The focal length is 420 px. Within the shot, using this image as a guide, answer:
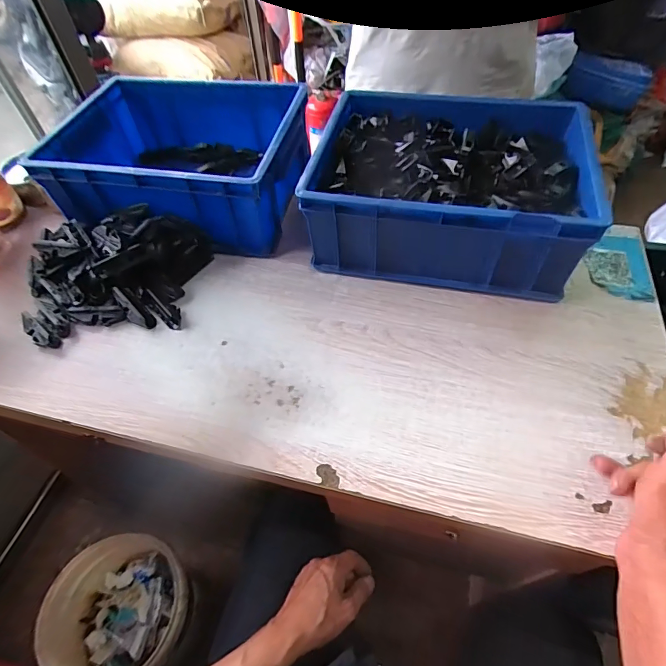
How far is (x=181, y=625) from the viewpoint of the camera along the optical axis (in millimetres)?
829

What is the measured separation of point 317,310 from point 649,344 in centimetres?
39.0

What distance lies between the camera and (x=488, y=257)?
0.502 meters

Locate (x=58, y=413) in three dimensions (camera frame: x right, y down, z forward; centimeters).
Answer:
(-31.5, 9.3, 48.5)

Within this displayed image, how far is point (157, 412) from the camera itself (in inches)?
18.70

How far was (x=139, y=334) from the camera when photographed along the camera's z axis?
538 millimetres

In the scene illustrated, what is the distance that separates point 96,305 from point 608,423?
24.14 inches

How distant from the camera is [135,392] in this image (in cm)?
48.9

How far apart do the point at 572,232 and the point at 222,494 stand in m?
1.068

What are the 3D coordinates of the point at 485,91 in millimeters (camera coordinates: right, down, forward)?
(248, -391, 684)

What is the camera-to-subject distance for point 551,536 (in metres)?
0.372

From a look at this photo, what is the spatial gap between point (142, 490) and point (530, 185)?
49.99 inches

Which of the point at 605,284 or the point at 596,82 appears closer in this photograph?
the point at 605,284

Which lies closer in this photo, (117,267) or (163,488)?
(117,267)

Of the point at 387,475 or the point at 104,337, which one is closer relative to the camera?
the point at 387,475

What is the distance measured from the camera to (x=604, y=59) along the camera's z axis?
1.531 metres

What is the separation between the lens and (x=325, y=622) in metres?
0.463

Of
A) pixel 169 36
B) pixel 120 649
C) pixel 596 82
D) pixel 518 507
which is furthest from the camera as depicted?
pixel 169 36

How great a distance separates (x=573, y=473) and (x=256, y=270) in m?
0.447

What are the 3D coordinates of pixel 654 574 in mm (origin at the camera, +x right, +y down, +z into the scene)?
(228, 172, 300)

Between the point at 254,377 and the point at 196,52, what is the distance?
1995mm

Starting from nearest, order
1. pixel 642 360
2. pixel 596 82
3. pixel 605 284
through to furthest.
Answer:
pixel 642 360, pixel 605 284, pixel 596 82

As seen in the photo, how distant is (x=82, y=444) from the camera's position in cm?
115.9
